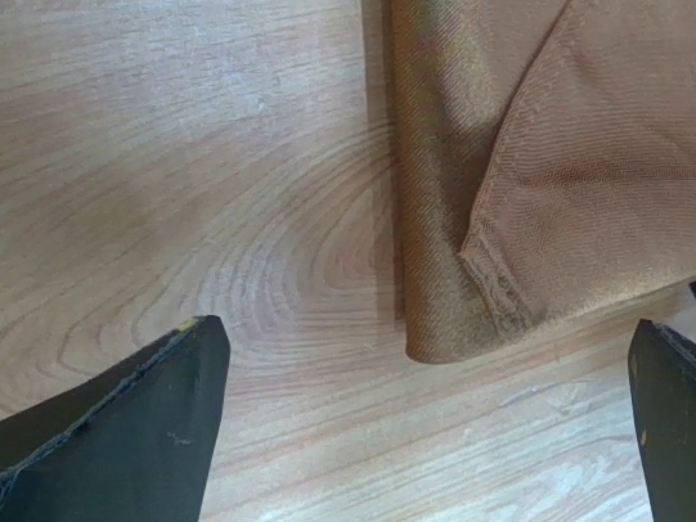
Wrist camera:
Q: Work out how far the napkin located at [679, 55] is from the camera's viewpoint.
A: ~0.210 m
Q: How distant is the spot at [394, 106] from the napkin located at [679, 55]?
A: ~0.085 m
Q: If I drew a straight line from the spot at [452, 0] to the spot at [0, 124], how long would it be?
A: ~0.091 m
Q: The spot at [46, 138] — depth?
A: ~0.148 m
